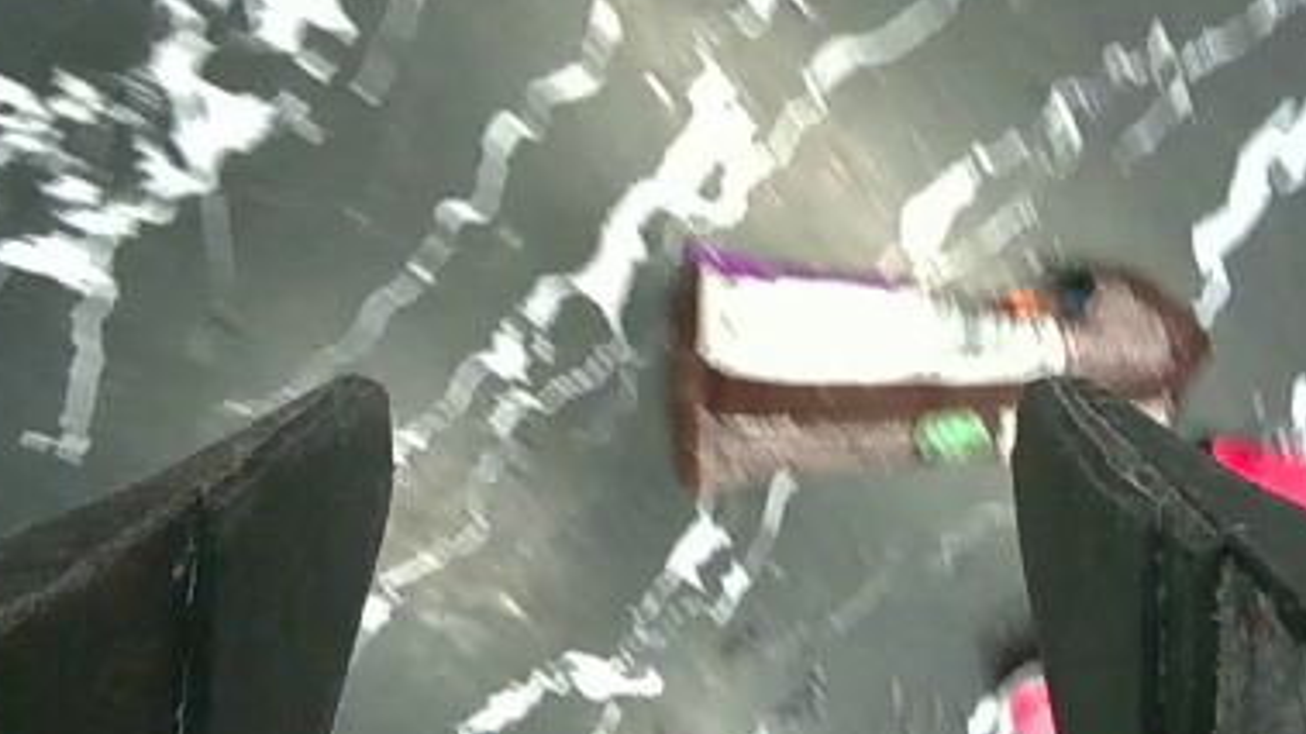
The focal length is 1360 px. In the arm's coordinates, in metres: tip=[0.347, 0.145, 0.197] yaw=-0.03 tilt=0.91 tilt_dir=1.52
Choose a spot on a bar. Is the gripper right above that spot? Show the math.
Bar: at (932, 363)
Spot straight below the gripper: (695, 340)
Gap right in the picture ≈ 0.052 m
Gap up in the picture ≈ -0.004 m
Picture right, in the arm's axes = (cos(yaw), sin(yaw)) = (cos(-0.03), sin(-0.03)) = (1.000, -0.030)
Picture up, in the arm's axes = (-sin(yaw), cos(yaw)) = (0.030, 1.000)
Move = gap right × picture right + gap up × picture up = 0.052 × (1.000, -0.030) + (-0.004) × (0.030, 1.000) = (0.052, -0.006) m
Goal = tip + move = (0.347, 0.145) + (0.052, -0.006) = (0.399, 0.139) m
Length of the move = √(0.052² + (-0.006)²) = 0.052 m
Lined up (within 0.02 m)? 0.052 ≥ 0.02, so no
